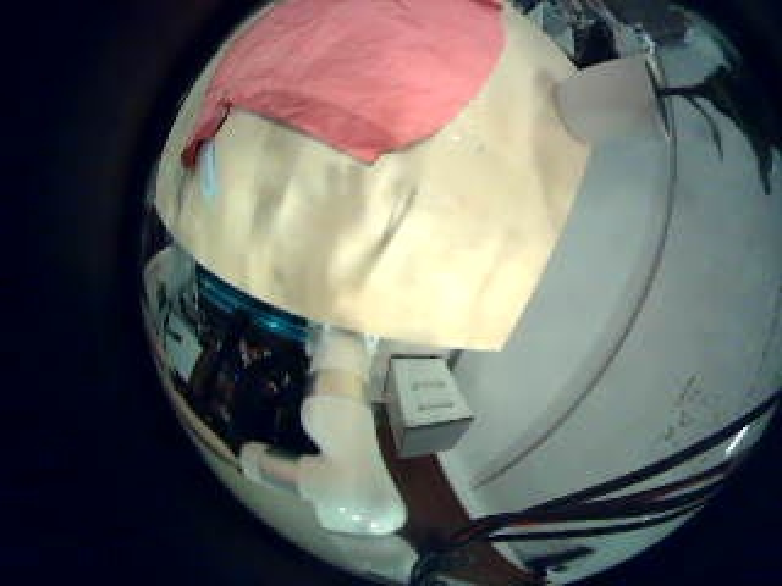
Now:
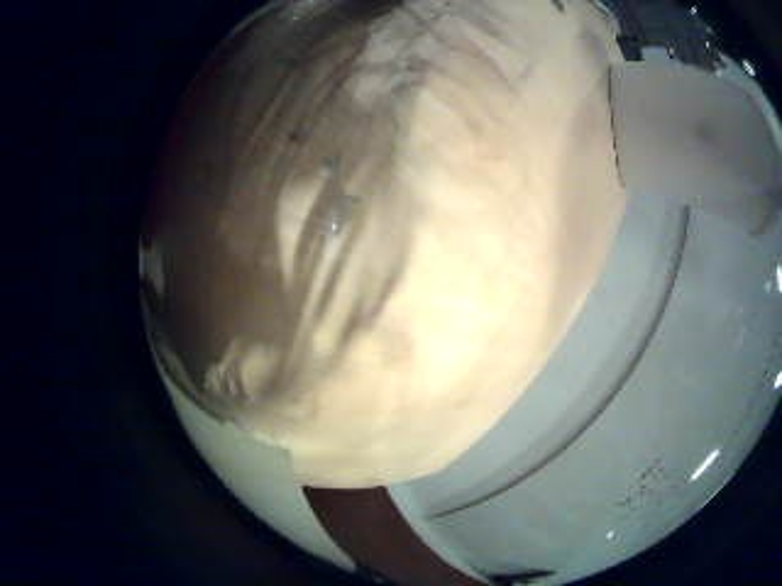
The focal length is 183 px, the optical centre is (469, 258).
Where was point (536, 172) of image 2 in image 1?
[523, 141]
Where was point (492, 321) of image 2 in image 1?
[518, 185]
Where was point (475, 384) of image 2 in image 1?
[517, 220]
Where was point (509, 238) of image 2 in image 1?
[518, 158]
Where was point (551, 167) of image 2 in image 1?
[528, 139]
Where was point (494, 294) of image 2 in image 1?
[517, 175]
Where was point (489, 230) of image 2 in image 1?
[512, 155]
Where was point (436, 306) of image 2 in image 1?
[502, 173]
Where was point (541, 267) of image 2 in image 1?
[533, 171]
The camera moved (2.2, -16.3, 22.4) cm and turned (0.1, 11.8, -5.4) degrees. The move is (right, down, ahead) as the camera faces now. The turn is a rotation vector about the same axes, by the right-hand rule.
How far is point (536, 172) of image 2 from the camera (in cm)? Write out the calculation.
Same point in image 1: (523, 141)
Lens distortion: too large to triangulate
Depth by eye ≈ 8.4 cm
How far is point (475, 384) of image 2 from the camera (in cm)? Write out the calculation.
Same point in image 1: (517, 220)
Lens distortion: too large to triangulate
Depth by eye ≈ 12.3 cm
